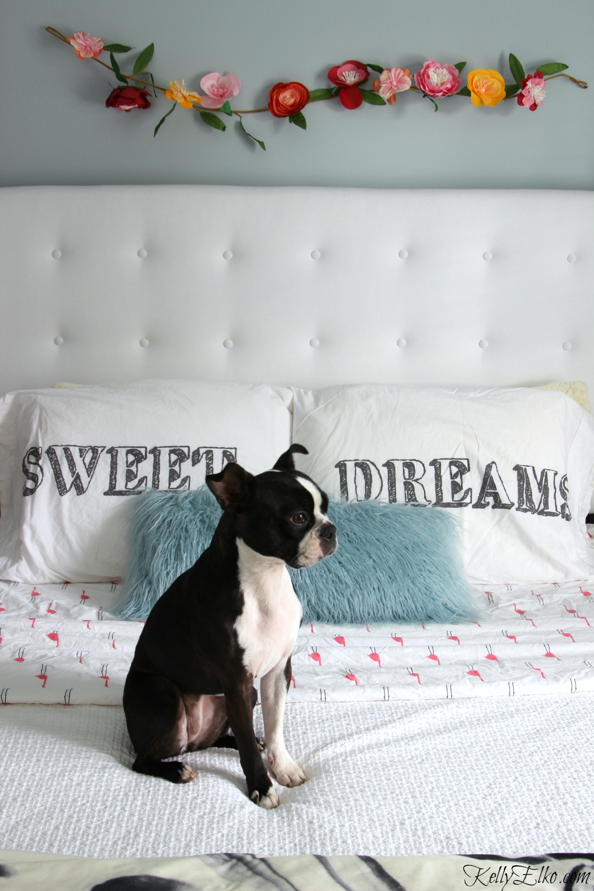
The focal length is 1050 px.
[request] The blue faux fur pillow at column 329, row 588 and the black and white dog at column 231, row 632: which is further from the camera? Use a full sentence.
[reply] Between the blue faux fur pillow at column 329, row 588 and the black and white dog at column 231, row 632, the one lying at greater depth is the blue faux fur pillow.
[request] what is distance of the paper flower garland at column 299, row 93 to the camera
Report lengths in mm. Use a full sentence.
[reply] Along the camera's viewing axis, the paper flower garland at column 299, row 93 is 2855 millimetres out.
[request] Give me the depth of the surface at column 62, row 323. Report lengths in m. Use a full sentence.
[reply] From where the picture was taken, the surface at column 62, row 323 is about 2.930 metres away.
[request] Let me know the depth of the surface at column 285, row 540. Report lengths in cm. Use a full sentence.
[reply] From where the picture was taken, the surface at column 285, row 540 is about 158.4 centimetres away.
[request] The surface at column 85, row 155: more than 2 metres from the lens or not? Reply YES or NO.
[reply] YES
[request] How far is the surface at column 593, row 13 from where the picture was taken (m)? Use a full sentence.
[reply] The distance from the camera to the surface at column 593, row 13 is 2.913 metres.
